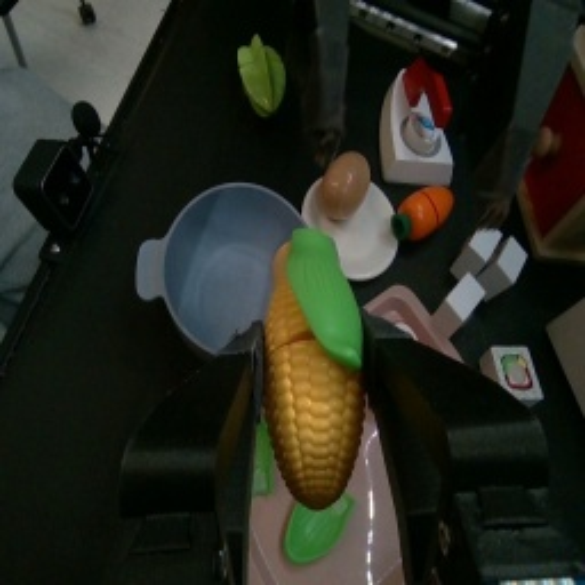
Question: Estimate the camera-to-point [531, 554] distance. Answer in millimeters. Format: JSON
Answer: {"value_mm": 65}

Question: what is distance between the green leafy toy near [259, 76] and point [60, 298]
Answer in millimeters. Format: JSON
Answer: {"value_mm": 281}

